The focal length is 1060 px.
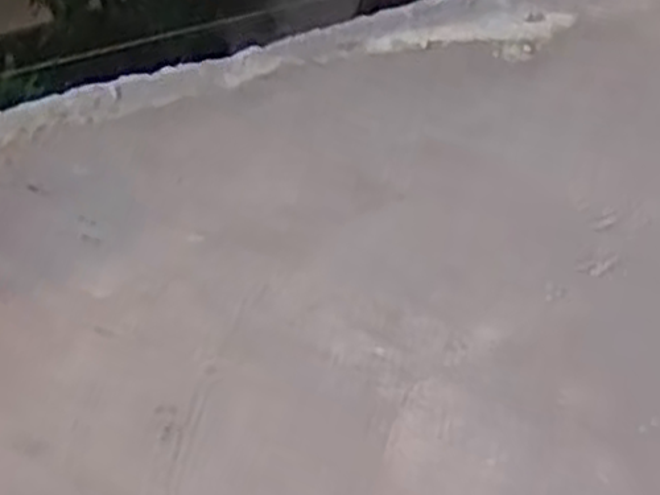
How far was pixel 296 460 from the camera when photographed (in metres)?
1.60

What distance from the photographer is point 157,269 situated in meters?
1.80

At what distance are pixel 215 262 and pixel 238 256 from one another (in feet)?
0.13

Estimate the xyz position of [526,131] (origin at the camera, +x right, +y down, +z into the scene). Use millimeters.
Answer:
(371, -220, 1987)

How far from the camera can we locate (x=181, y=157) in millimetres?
2001

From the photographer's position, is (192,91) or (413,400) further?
(192,91)

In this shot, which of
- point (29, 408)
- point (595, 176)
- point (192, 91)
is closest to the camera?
point (29, 408)

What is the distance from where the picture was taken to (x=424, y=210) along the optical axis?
6.130 ft

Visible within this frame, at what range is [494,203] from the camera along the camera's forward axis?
6.032ft

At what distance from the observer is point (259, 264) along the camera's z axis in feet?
5.90

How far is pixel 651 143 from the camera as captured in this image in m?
1.92

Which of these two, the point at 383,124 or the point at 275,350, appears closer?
the point at 275,350

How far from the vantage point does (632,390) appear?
164.9cm

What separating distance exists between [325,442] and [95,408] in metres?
0.36

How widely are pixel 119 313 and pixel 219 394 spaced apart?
0.23 m

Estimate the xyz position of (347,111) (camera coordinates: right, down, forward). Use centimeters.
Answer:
(3.5, -26.7, 207.1)

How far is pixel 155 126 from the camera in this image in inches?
80.37

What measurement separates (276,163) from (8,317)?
1.829 ft

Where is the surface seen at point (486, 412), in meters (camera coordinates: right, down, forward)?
(0.245, 0.259, 1.656)

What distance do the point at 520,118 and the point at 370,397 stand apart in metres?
0.67

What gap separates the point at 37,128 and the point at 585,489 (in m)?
1.20

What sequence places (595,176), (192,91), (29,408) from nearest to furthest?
(29,408), (595,176), (192,91)

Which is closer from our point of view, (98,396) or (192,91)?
(98,396)
